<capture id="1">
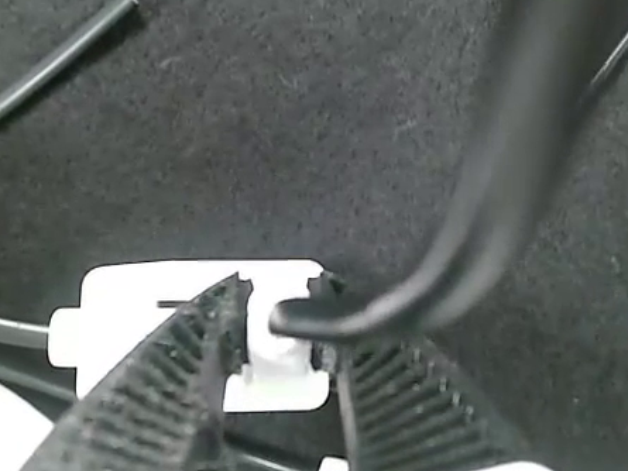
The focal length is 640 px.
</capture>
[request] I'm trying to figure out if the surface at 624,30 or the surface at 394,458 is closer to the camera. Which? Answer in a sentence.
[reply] That's the surface at 394,458.
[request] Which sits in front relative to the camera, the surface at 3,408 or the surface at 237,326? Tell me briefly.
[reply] The surface at 237,326, I think.
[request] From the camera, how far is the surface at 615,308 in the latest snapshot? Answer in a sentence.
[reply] I'd say 14.5cm.
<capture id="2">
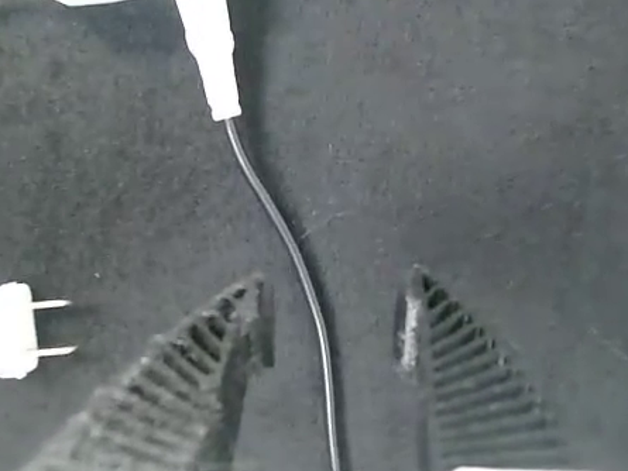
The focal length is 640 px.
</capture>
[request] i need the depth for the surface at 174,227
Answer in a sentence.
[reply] Its depth is about 17.8cm.
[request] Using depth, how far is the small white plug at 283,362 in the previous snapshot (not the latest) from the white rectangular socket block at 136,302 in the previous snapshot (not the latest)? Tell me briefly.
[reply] Roughly 3.4cm in a straight line.
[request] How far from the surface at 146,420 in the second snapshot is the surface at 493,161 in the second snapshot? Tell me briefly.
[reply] Around 11.9cm.
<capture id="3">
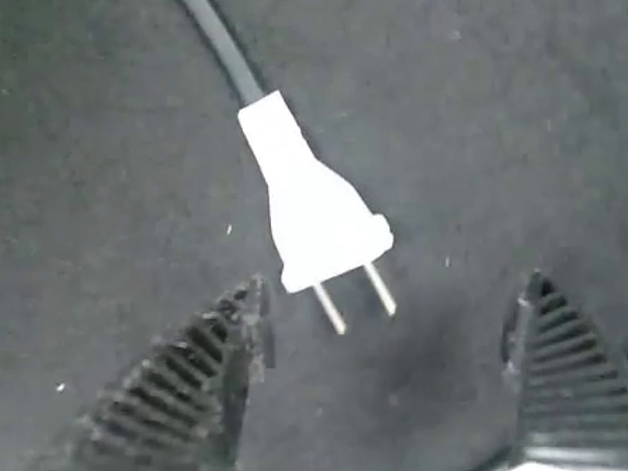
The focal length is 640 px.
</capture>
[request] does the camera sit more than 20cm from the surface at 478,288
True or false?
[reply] false
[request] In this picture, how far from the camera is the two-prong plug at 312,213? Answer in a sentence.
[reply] Its depth is about 14.1cm.
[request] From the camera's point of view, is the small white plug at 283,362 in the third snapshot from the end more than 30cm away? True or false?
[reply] false
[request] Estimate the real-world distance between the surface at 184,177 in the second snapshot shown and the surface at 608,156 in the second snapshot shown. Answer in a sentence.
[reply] I get 11.6cm.
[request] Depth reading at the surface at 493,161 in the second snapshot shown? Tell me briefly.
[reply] 17.4cm or so.
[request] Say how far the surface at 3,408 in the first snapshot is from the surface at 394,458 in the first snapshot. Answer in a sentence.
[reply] They're about 9.2cm apart.
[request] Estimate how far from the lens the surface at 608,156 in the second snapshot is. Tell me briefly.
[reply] Depth: 17.3cm.
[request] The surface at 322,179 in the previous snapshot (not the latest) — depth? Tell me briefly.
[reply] About 17.5cm.
